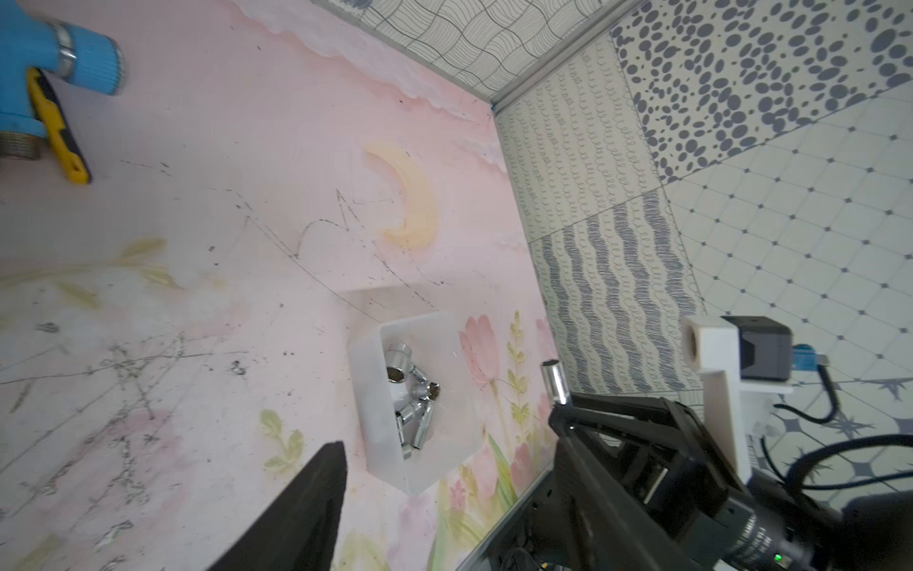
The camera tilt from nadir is 50 degrees.
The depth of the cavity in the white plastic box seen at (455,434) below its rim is 7.1 centimetres.
